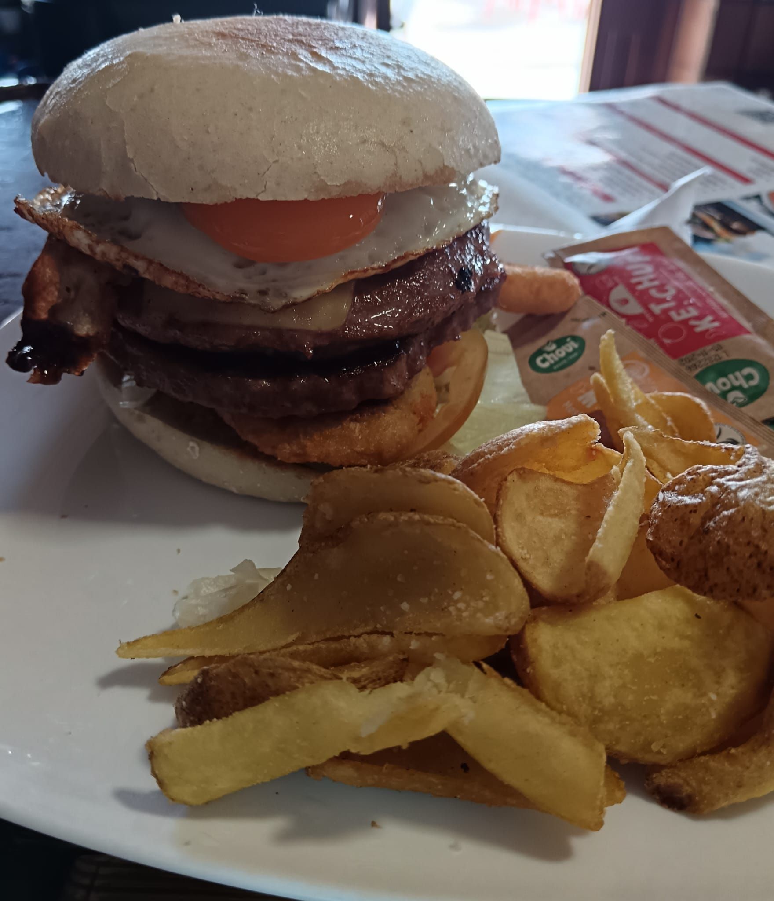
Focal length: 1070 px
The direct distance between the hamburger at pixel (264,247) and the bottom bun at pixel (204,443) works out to 2.1 in.
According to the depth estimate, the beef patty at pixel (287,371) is 9.6 in from the camera.
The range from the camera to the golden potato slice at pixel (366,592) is 7.5 in.
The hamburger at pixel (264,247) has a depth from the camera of 9.2 in.
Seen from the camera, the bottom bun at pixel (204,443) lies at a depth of 10.1 in.
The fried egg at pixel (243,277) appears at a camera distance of 9.2 in.
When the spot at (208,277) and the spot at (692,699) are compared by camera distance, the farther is the spot at (208,277).
